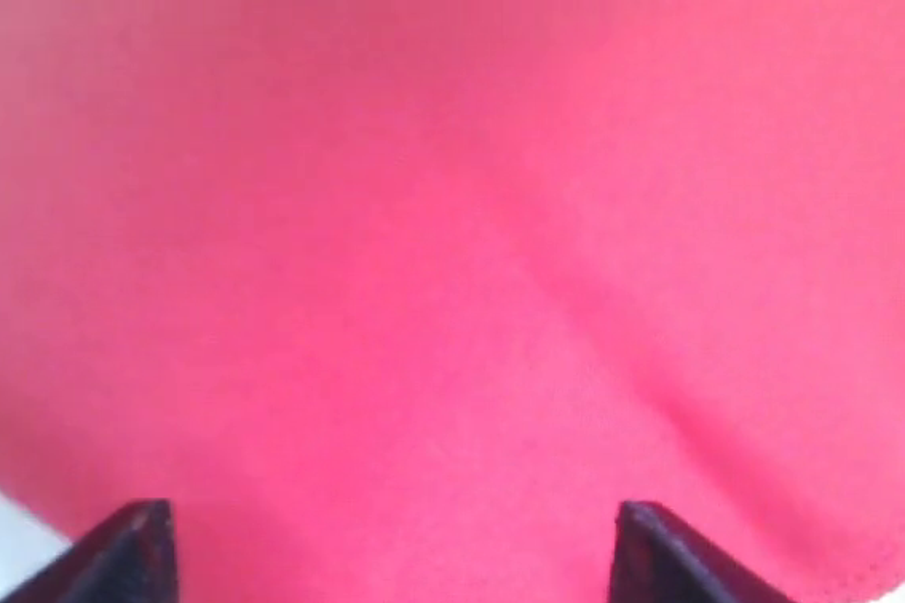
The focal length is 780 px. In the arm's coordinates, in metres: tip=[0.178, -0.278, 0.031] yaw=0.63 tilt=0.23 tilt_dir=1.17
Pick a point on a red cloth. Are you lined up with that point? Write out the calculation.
Red cloth: at (411, 287)
Going straight down, the gripper lands at: (363, 467)
Offset right in the image ~ 0.010 m
Offset up in the image ~ 0.035 m
Image right, in the arm's axes = (cos(yaw), sin(yaw)) = (cos(0.63), sin(0.63)) = (0.808, 0.589)
Image up, in the arm's axes = (-sin(yaw), cos(yaw)) = (-0.589, 0.808)
Move = offset right * image right + offset up * image up = 0.010 * (0.808, 0.589) + 0.035 * (-0.589, 0.808) = (-0.013, 0.034) m
Goal = tip + move = (0.178, -0.278) + (-0.013, 0.034) = (0.165, -0.244) m
Length of the move = sqrt((-0.013)**2 + 0.034**2) = 0.036 m
Lined up (within 0.02 m)? 0.036 >= 0.02, so no
